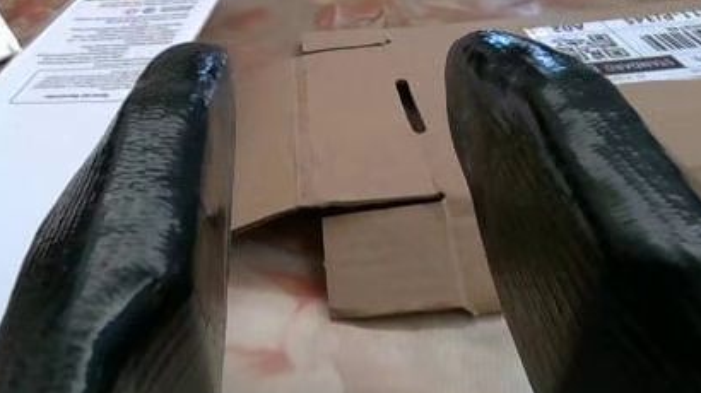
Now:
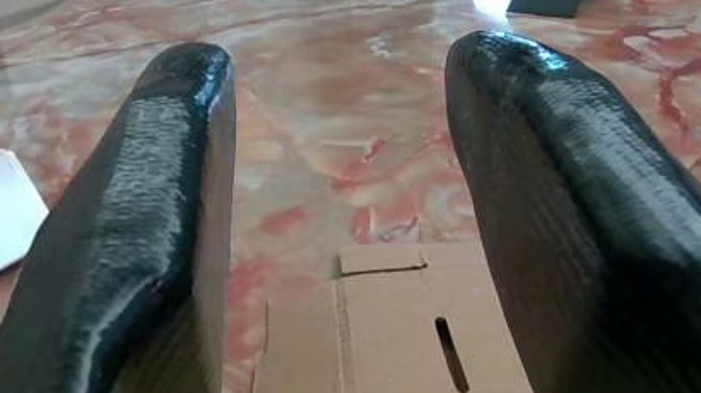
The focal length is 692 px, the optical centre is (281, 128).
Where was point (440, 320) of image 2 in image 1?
[400, 81]
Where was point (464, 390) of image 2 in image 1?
[421, 131]
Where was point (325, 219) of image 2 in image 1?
[289, 16]
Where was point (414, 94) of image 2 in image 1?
out of view
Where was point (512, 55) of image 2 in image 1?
on the gripper
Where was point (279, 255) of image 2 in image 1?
[240, 47]
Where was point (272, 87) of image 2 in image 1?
out of view
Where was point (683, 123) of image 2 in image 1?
out of view
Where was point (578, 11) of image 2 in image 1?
out of view
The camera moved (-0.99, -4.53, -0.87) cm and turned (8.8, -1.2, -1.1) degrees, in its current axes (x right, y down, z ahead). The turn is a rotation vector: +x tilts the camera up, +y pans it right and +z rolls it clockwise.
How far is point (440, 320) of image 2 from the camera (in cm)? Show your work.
In image 1: (400, 81)
Lens distortion: small
Without the rotation = (400, 81) rotated by (-8.8, 1.2, 1.1) degrees = (415, 190)
Shift in y = 190 - 320 = -130 px
Pixels from centre = 190 - 128 = 62 px
Depth = (focal length * move down - pixels from centre * move ahead) / shift = (692 * (-4.53) - 62 * (-0.87)) / (-130) = (-3134.76 - (-53.94)) / (-130) = -3080.82 / (-130) = 23.7 cm
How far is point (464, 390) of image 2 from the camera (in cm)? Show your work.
In image 1: (421, 131)
Lens distortion: small
Without the rotation = (421, 131) rotated by (-8.8, 1.2, 1.1) degrees = (437, 241)
Shift in y = 241 - 390 = -149 px
Pixels from centre = 241 - 128 = 113 px
Depth = (focal length * move down - pixels from centre * move ahead) / shift = (692 * (-4.53) - 113 * (-0.87)) / (-149) = (-3134.76 - (-98.31)) / (-149) = -3036.45 / (-149) = 20.4 cm
